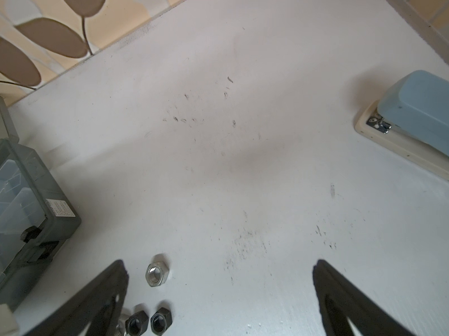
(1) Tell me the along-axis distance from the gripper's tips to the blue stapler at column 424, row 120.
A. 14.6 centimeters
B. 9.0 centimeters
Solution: B. 9.0 centimeters
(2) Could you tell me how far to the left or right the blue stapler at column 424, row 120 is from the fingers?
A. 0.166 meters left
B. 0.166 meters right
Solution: B. 0.166 meters right
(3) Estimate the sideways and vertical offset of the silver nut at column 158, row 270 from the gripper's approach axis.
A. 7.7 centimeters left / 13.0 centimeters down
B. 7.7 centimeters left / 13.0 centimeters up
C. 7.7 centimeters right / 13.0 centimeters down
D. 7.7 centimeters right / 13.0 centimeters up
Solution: A. 7.7 centimeters left / 13.0 centimeters down
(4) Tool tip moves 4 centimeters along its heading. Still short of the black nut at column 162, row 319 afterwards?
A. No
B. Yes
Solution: B. Yes
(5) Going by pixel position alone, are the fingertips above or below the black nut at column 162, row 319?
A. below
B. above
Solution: B. above
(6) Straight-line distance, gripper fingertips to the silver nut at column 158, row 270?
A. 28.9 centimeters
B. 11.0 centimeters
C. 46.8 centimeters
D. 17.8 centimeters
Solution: D. 17.8 centimeters
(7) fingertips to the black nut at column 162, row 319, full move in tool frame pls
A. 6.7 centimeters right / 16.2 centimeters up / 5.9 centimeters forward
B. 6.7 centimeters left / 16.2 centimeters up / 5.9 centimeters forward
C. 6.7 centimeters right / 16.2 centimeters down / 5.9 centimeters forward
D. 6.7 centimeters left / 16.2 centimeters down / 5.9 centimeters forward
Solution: D. 6.7 centimeters left / 16.2 centimeters down / 5.9 centimeters forward
